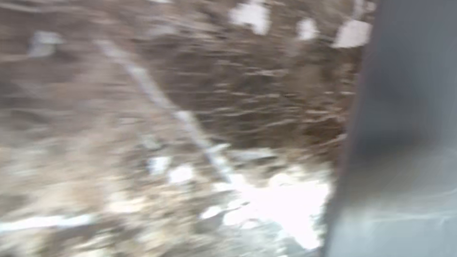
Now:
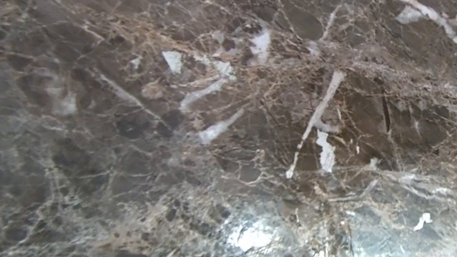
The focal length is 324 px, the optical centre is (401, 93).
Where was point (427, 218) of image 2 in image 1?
[49, 39]
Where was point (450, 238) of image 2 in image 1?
[96, 57]
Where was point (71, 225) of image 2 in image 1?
out of view
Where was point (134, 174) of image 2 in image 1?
out of view
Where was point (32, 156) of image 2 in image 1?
out of view
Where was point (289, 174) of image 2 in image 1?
out of view
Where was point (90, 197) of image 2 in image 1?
out of view
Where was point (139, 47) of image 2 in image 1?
out of view
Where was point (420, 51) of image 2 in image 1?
out of view
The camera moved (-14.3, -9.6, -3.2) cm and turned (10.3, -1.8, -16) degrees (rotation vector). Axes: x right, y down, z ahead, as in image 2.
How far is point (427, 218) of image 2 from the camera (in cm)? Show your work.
Same point in image 1: (49, 39)
Lens distortion: small, but non-square pixels can throw off triangulation
Estimated depth ≈ 17.1 cm
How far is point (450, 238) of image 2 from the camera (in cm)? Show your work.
Same point in image 1: (96, 57)
Lens distortion: small, but non-square pixels can throw off triangulation
Estimated depth ≈ 17.3 cm
